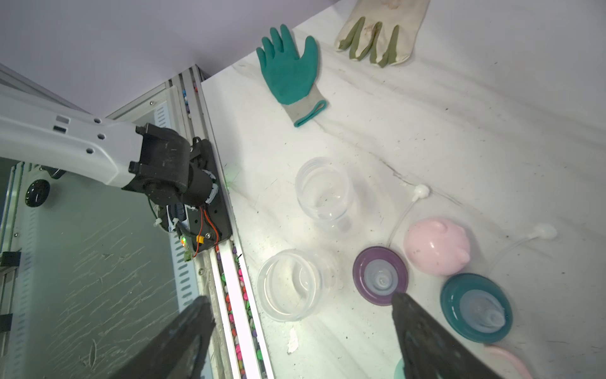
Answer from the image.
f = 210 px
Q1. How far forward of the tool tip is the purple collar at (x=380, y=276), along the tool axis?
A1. 12.5 centimetres.

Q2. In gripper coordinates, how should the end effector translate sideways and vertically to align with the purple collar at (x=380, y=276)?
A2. The in-plane displacement from the gripper axis to the purple collar at (x=380, y=276) amounts to 9.8 centimetres to the right and 12.2 centimetres down.

